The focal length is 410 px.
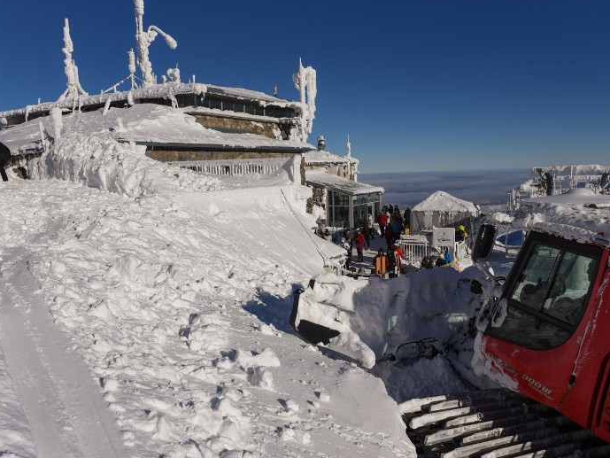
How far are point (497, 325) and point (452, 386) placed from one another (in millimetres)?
1625

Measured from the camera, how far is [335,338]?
575 cm

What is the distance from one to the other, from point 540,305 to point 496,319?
1.70 feet

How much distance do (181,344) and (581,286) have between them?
4.46m

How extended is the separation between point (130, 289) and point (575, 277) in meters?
5.75

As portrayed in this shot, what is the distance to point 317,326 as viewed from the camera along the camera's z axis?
19.0 feet

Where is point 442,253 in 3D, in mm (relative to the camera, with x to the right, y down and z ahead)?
(4902, 887, 14420)

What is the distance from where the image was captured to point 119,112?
2351 centimetres

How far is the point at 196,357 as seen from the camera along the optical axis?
4.84 meters

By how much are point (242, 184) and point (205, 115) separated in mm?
11251

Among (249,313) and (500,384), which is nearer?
(500,384)

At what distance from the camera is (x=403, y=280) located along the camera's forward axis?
19.7 ft

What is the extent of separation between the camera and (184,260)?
328 inches

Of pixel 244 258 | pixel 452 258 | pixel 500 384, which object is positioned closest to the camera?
pixel 500 384

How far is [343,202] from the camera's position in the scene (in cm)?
2406

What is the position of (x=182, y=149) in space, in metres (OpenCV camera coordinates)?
(-5.55, -3.63, 19.17)

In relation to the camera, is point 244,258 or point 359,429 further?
point 244,258

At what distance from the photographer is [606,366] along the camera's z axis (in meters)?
3.43

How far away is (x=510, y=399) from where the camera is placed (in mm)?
4616

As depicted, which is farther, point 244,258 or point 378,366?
point 244,258

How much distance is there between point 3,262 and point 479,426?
22.3 feet

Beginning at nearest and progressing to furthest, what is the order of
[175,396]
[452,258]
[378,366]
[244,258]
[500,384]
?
[175,396] → [500,384] → [378,366] → [244,258] → [452,258]

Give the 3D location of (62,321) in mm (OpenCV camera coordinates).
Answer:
(-2682, 1022, 4748)
